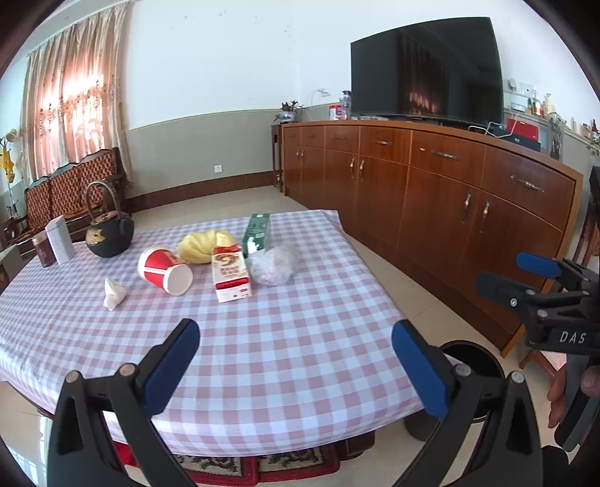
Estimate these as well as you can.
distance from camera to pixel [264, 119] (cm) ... 236.0
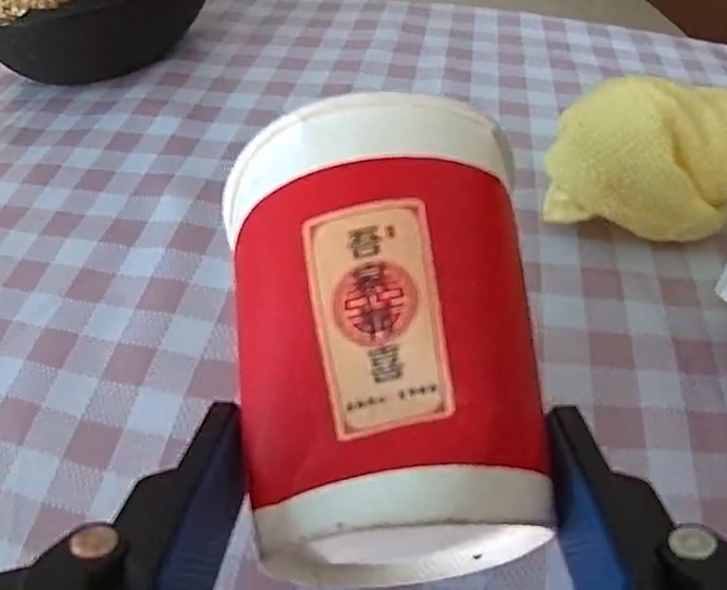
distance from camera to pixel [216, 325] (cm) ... 19.8
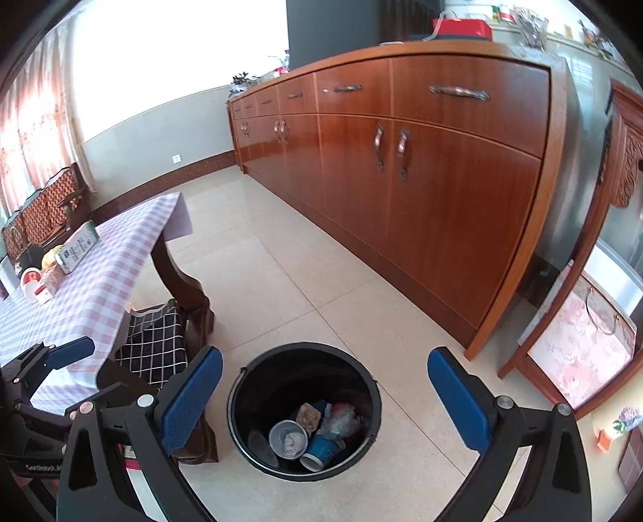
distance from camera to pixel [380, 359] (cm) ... 65.0
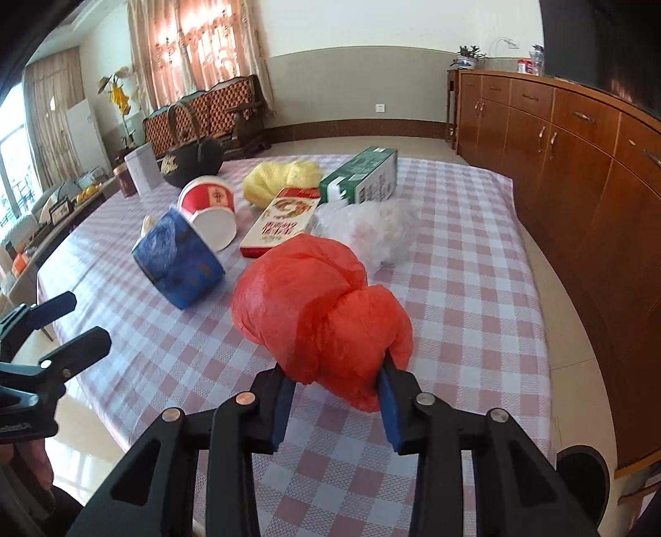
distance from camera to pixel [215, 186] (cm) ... 25.7
